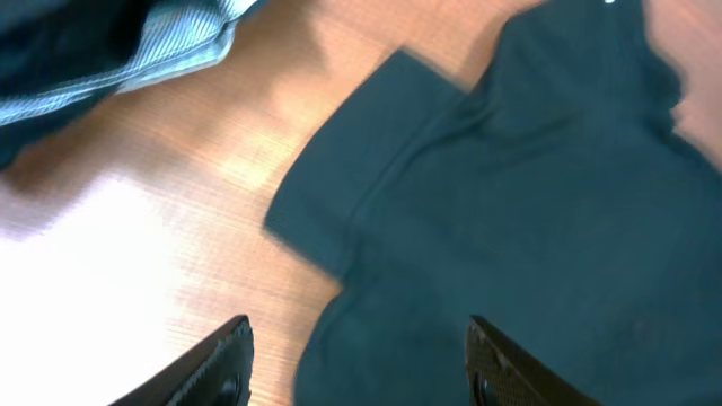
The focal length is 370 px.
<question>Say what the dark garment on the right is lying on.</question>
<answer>It is lying on a light wood-look surface.</answer>
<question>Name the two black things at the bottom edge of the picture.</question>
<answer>Gripper fingers</answer>
<question>If I wanted my jaws lined up with the shirt at [542, 203], how far would I slide sideways? A rough figure will do.</question>
<answer>That's 0.16 metres to the right.</answer>
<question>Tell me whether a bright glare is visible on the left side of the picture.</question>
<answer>Yes, there is a bright glare on the left side.</answer>
